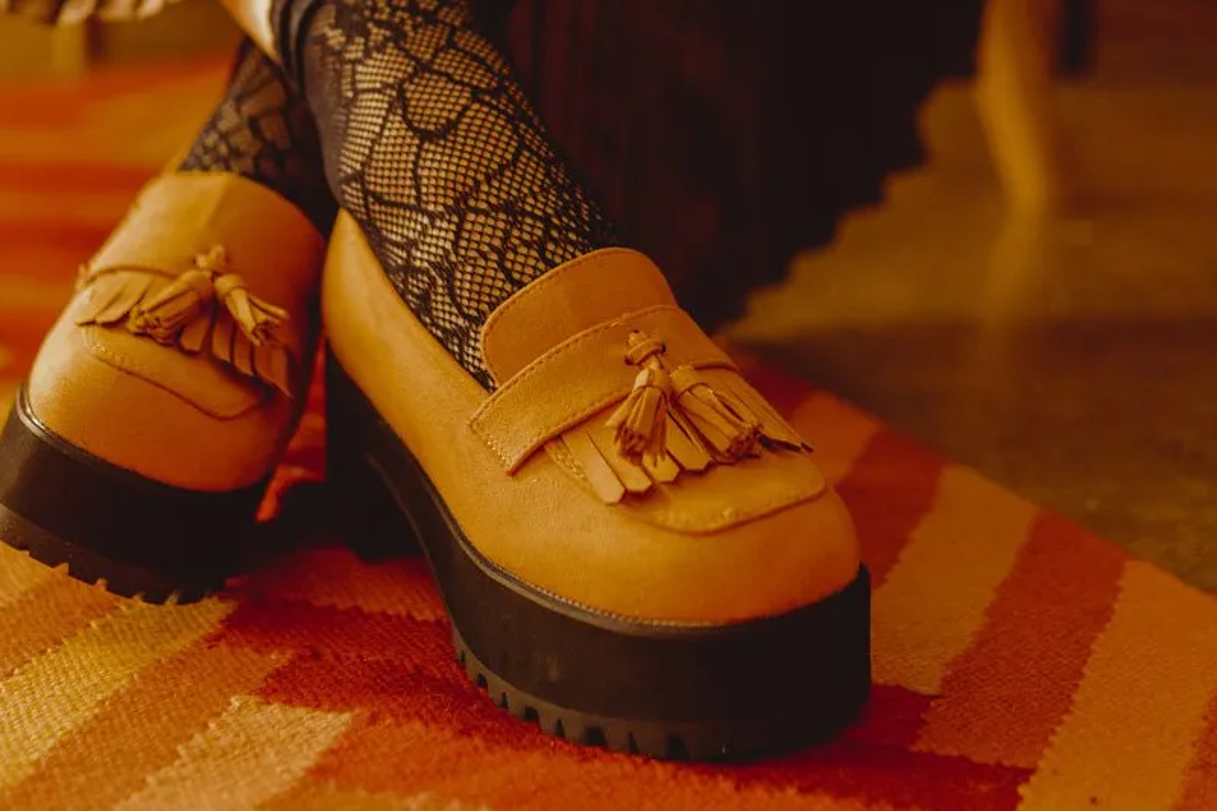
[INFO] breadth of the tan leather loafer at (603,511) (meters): 0.12
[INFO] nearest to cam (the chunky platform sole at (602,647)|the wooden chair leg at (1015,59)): chunky platform sole
